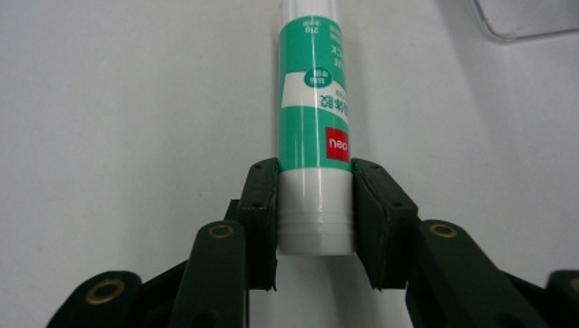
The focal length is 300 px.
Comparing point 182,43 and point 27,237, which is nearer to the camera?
point 27,237

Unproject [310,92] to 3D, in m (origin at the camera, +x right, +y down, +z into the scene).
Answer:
(0.006, -0.020, 0.085)

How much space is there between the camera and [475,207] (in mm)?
114

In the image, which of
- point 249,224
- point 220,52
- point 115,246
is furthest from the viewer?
point 220,52

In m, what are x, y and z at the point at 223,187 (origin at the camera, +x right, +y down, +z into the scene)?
(-0.026, 0.009, 0.116)

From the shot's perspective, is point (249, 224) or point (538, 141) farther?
point (538, 141)

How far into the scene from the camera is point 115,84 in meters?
0.128

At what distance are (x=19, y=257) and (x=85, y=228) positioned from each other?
0.080 ft

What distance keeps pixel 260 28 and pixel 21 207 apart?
122mm

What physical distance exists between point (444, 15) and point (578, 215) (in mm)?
100

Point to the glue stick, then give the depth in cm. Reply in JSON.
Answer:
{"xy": [314, 129], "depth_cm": 8.2}

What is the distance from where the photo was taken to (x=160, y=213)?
0.113m

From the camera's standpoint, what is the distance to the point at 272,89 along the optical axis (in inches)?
5.02

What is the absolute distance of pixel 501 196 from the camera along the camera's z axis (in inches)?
4.52

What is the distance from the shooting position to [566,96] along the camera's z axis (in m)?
0.126

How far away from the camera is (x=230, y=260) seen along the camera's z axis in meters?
0.058

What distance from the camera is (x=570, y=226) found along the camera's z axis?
11.2 cm

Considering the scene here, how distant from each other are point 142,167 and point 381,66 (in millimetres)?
109
